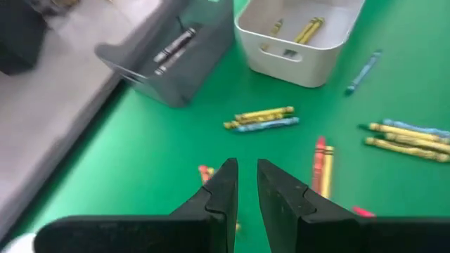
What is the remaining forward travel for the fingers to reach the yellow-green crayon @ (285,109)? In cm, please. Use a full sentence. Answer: Depth-wise, along the approach, the yellow-green crayon @ (285,109) lies in front of the fingers by 19.9 centimeters.
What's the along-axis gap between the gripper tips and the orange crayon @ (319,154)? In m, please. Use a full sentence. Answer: The forward offset of the orange crayon @ (319,154) from the gripper's fingertips along the gripper's axis is 0.146 meters.
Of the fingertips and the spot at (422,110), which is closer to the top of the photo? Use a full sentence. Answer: The spot at (422,110) is nearer the top of the photo than the fingertips.
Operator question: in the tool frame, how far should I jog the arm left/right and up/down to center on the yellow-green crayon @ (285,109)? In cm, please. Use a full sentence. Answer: To line the gripper up with the yellow-green crayon @ (285,109) in its own frame, it should move 6.7 centimeters to the right and 2.5 centimeters down.
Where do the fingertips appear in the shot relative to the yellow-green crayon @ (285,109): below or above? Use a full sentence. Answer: In the shot, the fingertips are below the yellow-green crayon @ (285,109).
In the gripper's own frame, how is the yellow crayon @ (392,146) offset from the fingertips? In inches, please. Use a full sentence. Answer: Using the gripper's own axes, the move from the fingertips to the yellow crayon @ (392,146) is 7.1 inches to the right, 2.1 inches down and 5.5 inches forward.
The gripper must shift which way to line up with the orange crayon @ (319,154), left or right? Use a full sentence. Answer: Compared with the jaws, the orange crayon @ (319,154) is off to the right.
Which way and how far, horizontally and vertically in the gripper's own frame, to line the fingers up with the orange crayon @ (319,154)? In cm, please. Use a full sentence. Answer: In gripper coordinates, pointing the fingers straight at the orange crayon @ (319,154) calls for a shift of 9.9 centimeters to the right and 6.6 centimeters down.
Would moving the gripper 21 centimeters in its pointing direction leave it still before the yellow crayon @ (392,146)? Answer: No.
